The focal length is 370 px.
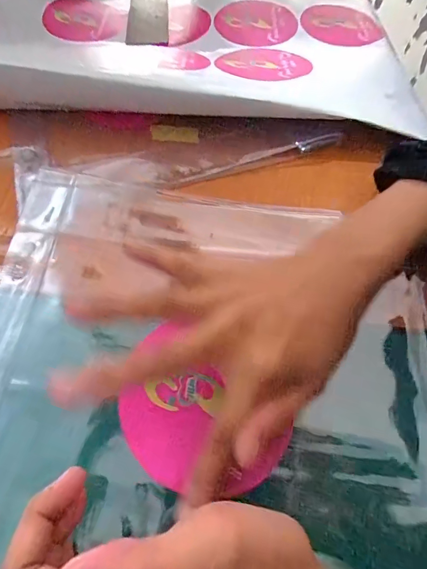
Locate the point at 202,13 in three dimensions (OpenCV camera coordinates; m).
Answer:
(-0.013, -0.337, 0.428)

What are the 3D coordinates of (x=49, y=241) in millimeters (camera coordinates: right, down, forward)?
(-116, -31, 253)

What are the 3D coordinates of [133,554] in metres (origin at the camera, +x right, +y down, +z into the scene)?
(-0.023, 0.077, 0.114)

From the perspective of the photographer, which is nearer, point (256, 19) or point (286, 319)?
point (286, 319)

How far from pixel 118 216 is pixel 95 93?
4.72 inches

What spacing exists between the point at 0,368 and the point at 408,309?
25.5 centimetres

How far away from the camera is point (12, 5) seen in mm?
372

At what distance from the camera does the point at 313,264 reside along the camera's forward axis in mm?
207

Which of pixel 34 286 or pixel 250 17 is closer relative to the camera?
pixel 34 286

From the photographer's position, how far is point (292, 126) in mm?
314

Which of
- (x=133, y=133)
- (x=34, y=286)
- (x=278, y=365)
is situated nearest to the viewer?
(x=278, y=365)

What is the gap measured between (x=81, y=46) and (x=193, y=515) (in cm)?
45.1

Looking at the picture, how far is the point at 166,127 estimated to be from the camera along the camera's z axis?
0.316m

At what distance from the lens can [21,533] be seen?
15.0 centimetres

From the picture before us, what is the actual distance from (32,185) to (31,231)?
4.3 centimetres

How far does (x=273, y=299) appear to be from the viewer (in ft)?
0.640

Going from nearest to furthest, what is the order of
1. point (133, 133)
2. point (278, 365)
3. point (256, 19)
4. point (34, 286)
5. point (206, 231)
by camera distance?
point (278, 365) → point (34, 286) → point (206, 231) → point (133, 133) → point (256, 19)

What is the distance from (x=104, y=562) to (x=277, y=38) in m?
0.473

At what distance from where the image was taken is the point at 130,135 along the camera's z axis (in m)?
0.317

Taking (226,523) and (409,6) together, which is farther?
(409,6)

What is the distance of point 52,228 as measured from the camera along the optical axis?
0.844 feet

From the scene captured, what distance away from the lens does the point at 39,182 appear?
0.273 metres

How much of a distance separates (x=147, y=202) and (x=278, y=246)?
0.339 feet
